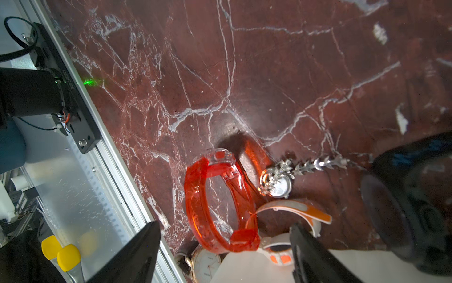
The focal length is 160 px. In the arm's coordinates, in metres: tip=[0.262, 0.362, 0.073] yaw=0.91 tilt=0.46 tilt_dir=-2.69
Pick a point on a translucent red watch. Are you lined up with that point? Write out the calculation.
Translucent red watch: at (193, 196)
Where the gripper would land: (250, 178)
Error right in the picture ≈ -0.028 m
Error up in the picture ≈ 0.008 m (as if seen from straight overhead; perspective puts the point's pixel below the landing spot)
Picture right, in the arm's axes = (cos(yaw), sin(yaw)) = (cos(0.91), sin(0.91)) = (0.614, 0.790)
Picture up, in the arm's axes = (-sin(yaw), cos(yaw)) = (-0.790, 0.614)
Move = error right * picture right + error up * picture up = -0.028 * (0.614, 0.790) + 0.008 * (-0.790, 0.614) = (-0.024, -0.017) m
Goal = tip + move = (0.262, 0.362) + (-0.024, -0.017) = (0.238, 0.345) m
Distance to move = sqrt((-0.024)^2 + (-0.017)^2) = 0.029 m
Lined up (within 0.02 m)? 0.029 >= 0.02, so no
